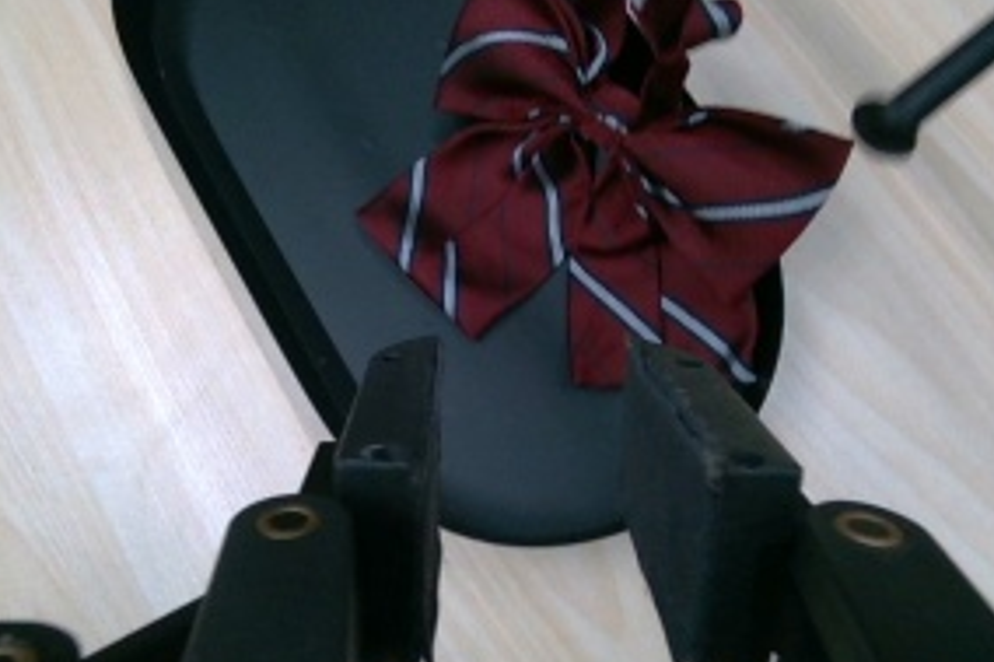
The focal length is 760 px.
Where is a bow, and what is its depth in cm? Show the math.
Position in the image: (624, 187)
Edges: (440, 93), (781, 247)
Size in the image = sqrt((781 - 440)^2 + (247 - 93)^2) = 374 px
True size: about 12.4 cm
Distance = focal length * true size / size in the image = 760 * 12.4 / 374 = 25.2 cm
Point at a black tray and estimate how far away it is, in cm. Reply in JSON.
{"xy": [285, 19], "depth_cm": 29.6}
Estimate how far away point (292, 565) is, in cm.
6.3
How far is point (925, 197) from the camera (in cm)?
26.5
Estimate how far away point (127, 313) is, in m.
0.281
